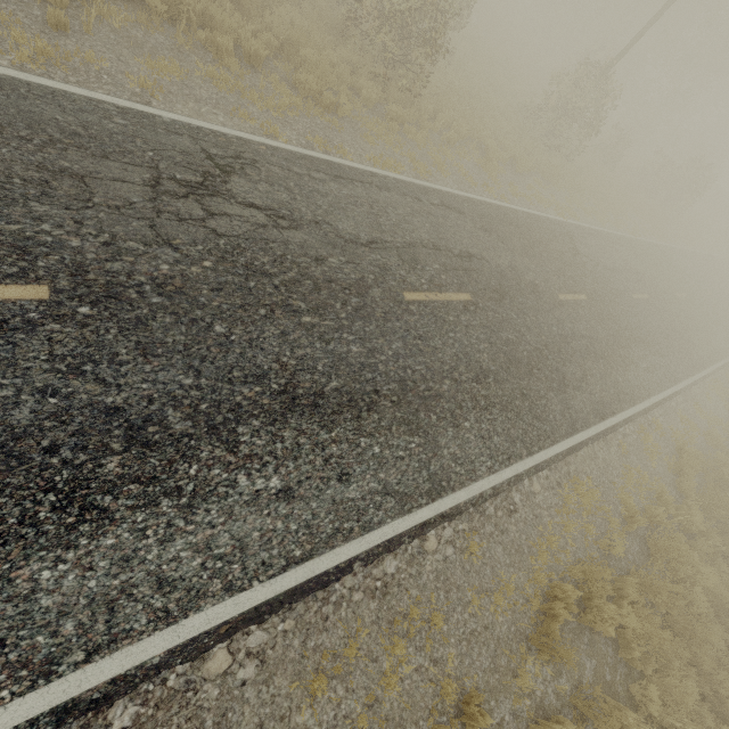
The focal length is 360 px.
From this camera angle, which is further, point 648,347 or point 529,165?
point 529,165

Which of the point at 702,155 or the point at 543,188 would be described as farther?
the point at 702,155

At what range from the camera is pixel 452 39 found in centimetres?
1727

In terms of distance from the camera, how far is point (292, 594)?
4008 mm

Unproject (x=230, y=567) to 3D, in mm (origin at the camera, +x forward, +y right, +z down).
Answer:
(3766, -1383, 2101)

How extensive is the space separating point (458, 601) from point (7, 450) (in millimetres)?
5490

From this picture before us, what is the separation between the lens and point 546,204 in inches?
567

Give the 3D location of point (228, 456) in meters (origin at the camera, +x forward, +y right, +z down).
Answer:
(4.16, -1.56, 1.05)

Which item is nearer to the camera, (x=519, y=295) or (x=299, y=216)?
(x=299, y=216)

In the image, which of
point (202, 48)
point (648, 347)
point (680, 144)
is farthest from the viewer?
point (680, 144)

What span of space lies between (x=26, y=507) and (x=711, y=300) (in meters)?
29.5

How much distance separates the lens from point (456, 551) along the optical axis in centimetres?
543

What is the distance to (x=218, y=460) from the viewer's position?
4.09m

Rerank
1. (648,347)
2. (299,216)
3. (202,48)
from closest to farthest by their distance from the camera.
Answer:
(299,216) → (202,48) → (648,347)

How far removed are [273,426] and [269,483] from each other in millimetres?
686

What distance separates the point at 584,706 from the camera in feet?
16.9

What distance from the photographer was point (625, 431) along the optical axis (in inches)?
378

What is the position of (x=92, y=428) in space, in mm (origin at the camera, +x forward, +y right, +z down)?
(3611, -2692, 638)

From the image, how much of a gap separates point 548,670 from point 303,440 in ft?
16.3

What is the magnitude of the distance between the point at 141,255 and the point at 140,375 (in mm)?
1656

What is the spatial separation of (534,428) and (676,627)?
4.73 metres

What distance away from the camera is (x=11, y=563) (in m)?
2.98

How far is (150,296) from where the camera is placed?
4453mm
